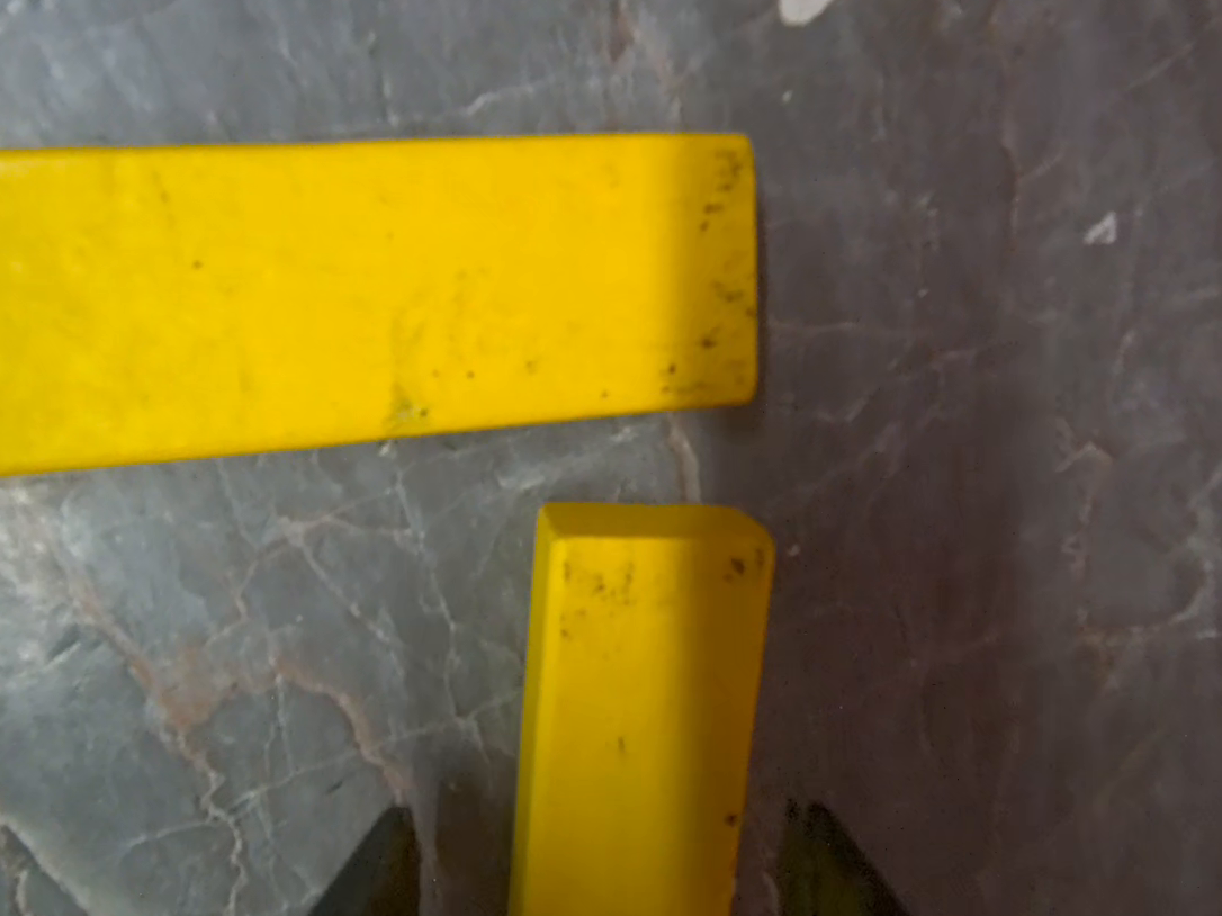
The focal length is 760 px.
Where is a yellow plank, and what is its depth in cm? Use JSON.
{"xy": [636, 755], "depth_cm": 8.6}
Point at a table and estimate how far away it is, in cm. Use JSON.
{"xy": [1165, 463], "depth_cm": 13.1}
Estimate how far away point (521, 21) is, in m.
0.10
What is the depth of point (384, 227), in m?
0.08
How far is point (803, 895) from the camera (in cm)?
8.7
